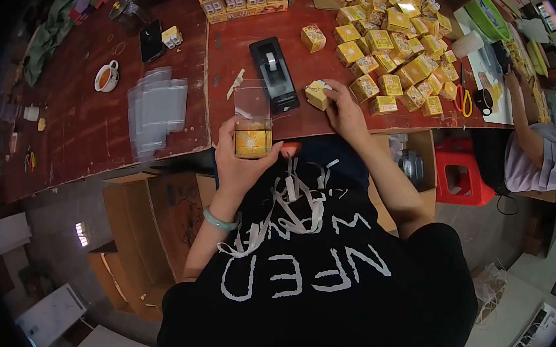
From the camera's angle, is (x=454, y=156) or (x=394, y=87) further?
(x=454, y=156)

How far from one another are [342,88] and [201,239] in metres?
0.379

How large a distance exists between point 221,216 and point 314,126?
0.259 metres

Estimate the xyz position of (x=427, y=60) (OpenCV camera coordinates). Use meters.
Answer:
(0.326, -0.252, 0.305)

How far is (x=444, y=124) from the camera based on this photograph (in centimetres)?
40.2

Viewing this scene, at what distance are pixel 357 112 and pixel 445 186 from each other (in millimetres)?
943

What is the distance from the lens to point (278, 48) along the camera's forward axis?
13.69 inches

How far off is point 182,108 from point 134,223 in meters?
0.511

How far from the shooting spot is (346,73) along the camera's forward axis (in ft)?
1.326

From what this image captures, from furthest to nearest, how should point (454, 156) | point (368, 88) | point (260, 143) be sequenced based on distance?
1. point (454, 156)
2. point (368, 88)
3. point (260, 143)

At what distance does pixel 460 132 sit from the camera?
861mm

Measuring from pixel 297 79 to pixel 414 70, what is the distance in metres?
0.270

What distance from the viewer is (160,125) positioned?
0.400m

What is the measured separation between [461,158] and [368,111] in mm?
905

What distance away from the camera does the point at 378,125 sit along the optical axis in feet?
1.360

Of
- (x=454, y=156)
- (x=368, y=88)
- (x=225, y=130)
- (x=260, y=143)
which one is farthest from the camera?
(x=454, y=156)

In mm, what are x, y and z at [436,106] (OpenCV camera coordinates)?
(389, -169, 368)

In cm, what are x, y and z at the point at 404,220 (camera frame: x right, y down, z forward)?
(24.6, 9.3, 33.3)

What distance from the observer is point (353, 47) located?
0.366 m

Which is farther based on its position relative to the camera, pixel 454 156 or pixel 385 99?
pixel 454 156

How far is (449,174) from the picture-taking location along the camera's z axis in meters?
1.094

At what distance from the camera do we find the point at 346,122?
35.2cm

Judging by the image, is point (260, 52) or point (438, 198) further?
point (438, 198)
